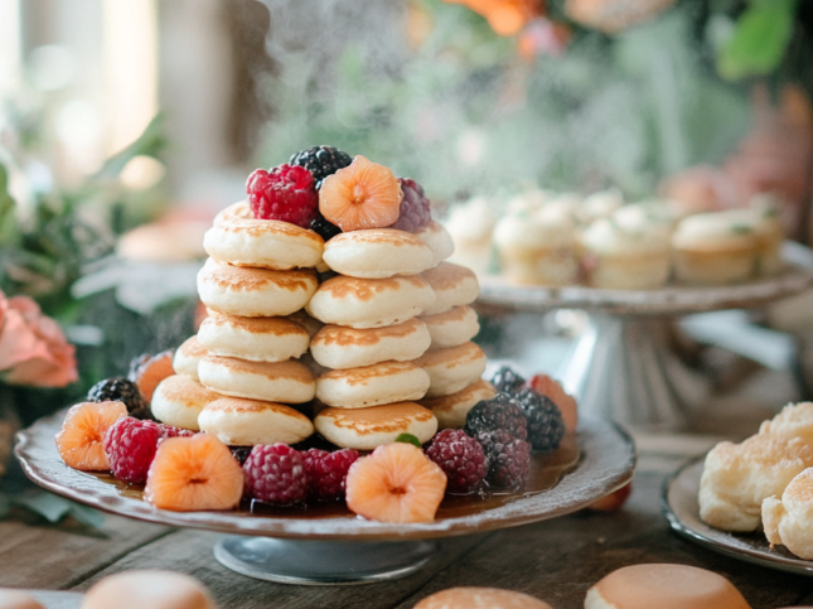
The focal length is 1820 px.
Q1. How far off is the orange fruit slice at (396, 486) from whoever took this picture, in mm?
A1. 685

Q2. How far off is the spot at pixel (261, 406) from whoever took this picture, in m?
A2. 0.714

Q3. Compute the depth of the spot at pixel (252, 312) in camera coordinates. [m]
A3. 0.715

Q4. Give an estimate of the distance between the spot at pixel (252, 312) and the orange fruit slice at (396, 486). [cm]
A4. 9.1

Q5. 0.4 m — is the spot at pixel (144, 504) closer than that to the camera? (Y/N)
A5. N

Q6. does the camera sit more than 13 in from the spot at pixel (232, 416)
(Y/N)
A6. Y

